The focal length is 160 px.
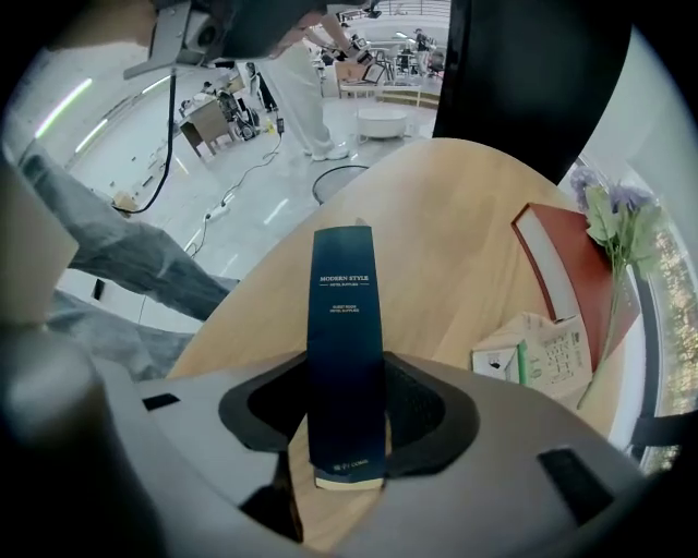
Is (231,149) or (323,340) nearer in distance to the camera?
(323,340)

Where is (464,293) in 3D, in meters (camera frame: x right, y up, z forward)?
(0.093, -0.015, 0.119)

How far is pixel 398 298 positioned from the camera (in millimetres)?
125

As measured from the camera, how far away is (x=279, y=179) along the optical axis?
3.358 ft

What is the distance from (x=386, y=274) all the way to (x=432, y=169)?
17.7 centimetres

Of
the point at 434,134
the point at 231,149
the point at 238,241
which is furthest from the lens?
the point at 231,149

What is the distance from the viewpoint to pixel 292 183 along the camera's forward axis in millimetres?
972

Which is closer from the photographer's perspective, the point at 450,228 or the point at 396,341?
the point at 396,341

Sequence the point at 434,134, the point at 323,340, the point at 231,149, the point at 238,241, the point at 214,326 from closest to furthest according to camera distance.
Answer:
1. the point at 323,340
2. the point at 214,326
3. the point at 434,134
4. the point at 238,241
5. the point at 231,149

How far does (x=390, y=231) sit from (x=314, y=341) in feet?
0.383

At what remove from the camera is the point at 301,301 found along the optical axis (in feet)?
0.433

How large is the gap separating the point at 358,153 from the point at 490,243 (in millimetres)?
1256

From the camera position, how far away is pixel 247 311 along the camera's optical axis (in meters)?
0.133

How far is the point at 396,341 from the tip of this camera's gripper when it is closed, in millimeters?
40

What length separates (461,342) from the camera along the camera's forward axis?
0.340ft

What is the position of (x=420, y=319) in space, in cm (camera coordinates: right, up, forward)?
(5.2, -3.4, 11.5)

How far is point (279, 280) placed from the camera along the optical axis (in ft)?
0.466

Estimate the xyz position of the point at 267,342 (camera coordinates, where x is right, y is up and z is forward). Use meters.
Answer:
(-0.066, -0.055, 0.120)

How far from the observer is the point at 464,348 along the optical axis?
102mm

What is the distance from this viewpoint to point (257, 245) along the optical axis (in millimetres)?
806

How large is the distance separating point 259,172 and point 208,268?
870 millimetres

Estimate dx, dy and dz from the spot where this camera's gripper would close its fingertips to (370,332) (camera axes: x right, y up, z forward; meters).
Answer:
(0.019, 0.017, -0.008)

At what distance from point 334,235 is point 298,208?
868 millimetres

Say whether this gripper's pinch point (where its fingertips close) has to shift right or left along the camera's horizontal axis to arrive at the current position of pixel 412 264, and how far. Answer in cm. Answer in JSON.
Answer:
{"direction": "right", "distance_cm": 6.0}

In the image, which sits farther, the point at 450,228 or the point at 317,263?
the point at 450,228

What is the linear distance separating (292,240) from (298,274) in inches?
1.58

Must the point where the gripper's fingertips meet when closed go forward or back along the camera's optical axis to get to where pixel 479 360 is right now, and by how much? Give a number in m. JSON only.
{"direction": "back", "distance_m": 0.019}
